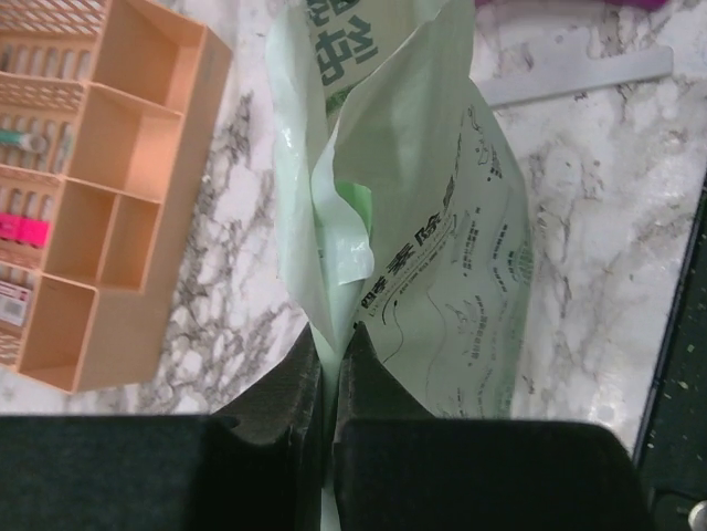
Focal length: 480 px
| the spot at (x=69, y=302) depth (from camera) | 0.417 m |
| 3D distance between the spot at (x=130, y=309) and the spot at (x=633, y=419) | 0.398 m |
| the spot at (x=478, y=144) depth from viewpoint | 0.202 m |
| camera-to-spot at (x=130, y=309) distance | 0.406 m |
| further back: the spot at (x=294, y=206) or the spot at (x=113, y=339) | the spot at (x=113, y=339) |
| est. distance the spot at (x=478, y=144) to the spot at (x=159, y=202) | 0.311 m |
